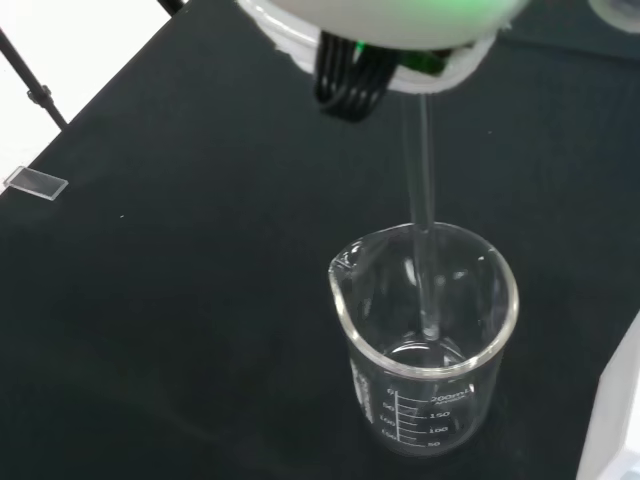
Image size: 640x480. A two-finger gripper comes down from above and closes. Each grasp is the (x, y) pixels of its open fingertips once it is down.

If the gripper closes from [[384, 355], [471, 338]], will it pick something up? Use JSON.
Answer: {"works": false, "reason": "too_narrow"}

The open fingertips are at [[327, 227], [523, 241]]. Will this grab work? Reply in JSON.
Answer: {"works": false, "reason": "slips"}

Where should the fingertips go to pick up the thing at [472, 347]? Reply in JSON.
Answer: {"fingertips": [[312, 323], [533, 335]]}

